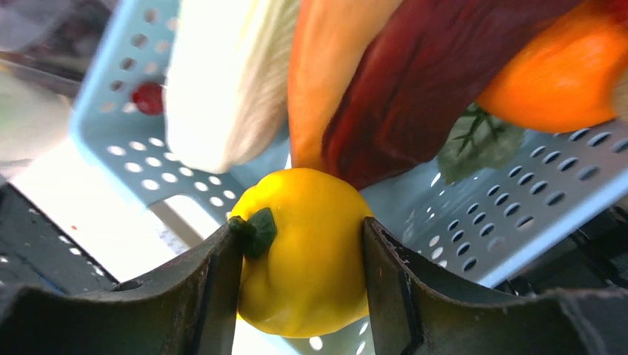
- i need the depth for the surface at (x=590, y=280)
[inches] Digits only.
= 6.1
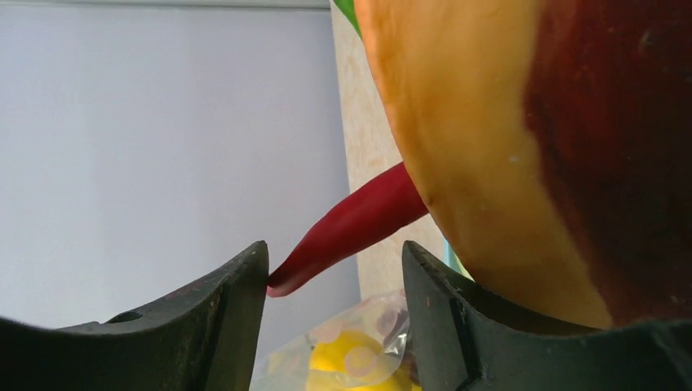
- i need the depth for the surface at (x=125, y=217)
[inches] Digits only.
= 25.1
